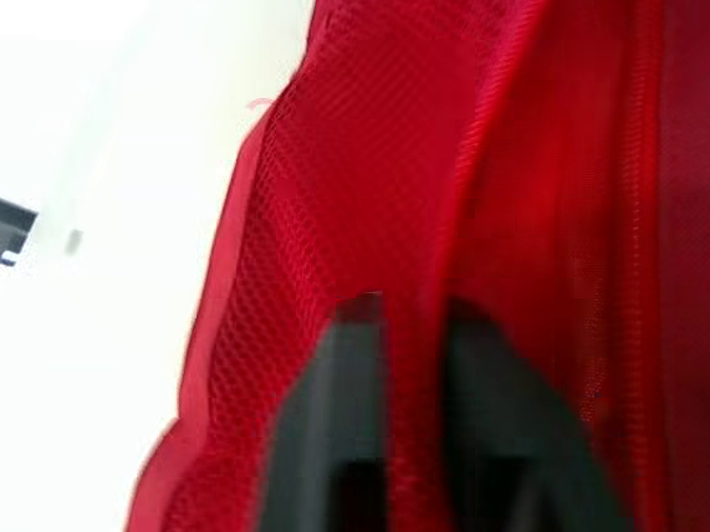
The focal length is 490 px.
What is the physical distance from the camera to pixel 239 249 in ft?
0.391

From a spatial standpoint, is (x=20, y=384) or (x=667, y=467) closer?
(x=667, y=467)

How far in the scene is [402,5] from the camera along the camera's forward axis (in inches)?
4.74

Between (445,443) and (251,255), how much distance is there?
6.6cm

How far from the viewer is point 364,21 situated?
0.403ft

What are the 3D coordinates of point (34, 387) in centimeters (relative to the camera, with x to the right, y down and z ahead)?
(-18.5, 7.0, 28.0)

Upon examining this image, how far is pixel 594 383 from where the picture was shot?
0.296ft

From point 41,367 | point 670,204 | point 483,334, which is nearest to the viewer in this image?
point 483,334

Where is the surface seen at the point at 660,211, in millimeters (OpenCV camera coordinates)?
(59, -10, 93)

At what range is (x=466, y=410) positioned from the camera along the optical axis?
0.214 ft

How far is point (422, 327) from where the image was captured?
81 mm

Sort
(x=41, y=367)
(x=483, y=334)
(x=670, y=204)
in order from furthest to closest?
(x=41, y=367), (x=670, y=204), (x=483, y=334)

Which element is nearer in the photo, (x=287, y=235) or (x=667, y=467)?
(x=667, y=467)

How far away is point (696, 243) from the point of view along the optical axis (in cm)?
9.0

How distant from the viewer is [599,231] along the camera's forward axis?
0.319 ft

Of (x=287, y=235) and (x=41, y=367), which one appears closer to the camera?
(x=287, y=235)

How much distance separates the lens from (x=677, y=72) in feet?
0.331

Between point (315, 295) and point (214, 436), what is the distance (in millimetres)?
39

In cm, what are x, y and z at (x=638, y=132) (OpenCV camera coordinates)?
(5.9, -2.8, 9.9)

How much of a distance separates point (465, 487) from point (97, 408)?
19.7 centimetres

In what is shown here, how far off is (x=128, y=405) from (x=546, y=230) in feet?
0.561

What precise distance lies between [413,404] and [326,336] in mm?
17

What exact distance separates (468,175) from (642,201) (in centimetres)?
3.4
